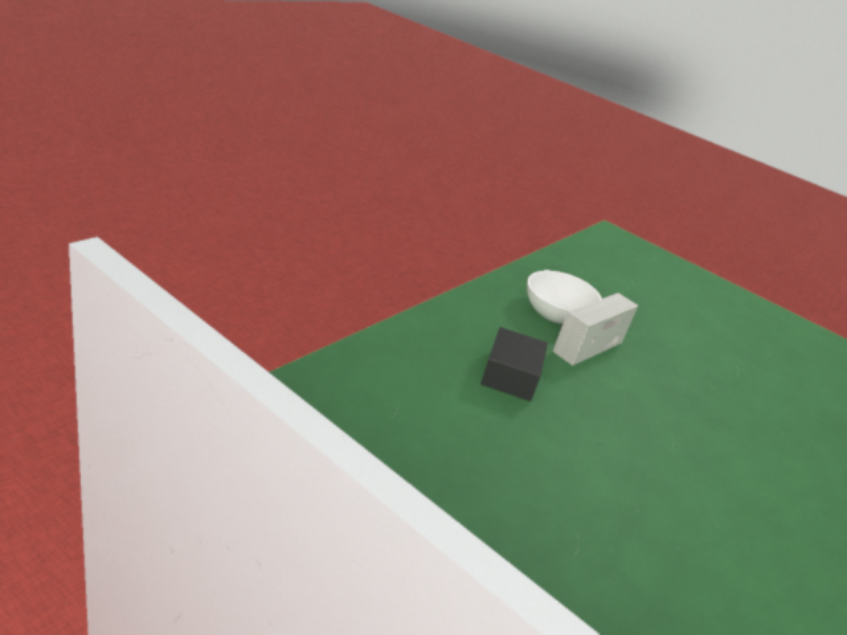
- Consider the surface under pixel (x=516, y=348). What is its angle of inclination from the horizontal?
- approx. 0 deg
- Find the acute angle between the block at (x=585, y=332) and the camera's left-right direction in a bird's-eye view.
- approx. 42 deg
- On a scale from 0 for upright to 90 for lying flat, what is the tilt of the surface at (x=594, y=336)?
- approx. 0 deg
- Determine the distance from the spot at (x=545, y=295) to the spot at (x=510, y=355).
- approx. 21 cm
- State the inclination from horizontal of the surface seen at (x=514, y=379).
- approx. 90 deg
